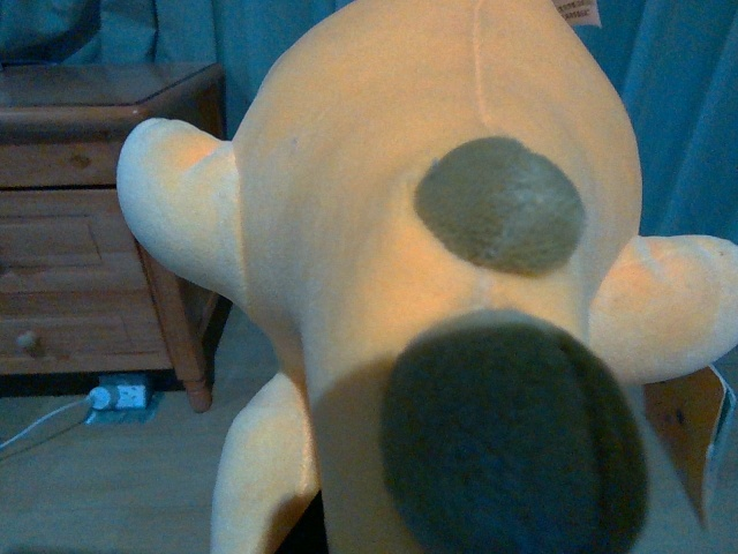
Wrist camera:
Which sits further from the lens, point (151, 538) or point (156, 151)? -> point (151, 538)
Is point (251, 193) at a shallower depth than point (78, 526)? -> yes
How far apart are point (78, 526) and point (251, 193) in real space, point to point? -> approx. 75.6 cm
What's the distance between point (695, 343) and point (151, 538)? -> approx. 72.0 cm
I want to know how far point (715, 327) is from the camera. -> approx. 10.8 cm
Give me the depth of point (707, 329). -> approx. 10.8 cm
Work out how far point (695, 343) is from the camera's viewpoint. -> approx. 10.9 cm
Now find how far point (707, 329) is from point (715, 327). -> approx. 0.2 cm
